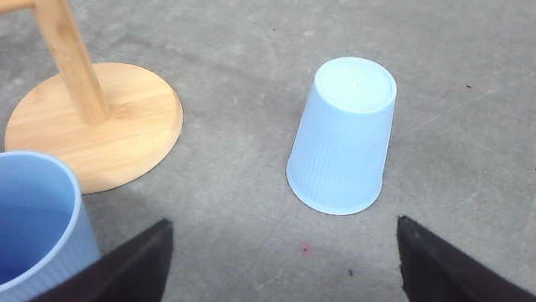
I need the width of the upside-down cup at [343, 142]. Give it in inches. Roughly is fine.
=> 3
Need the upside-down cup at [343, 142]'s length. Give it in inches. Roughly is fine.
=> 5
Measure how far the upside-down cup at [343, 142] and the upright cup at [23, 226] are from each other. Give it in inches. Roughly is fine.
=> 8
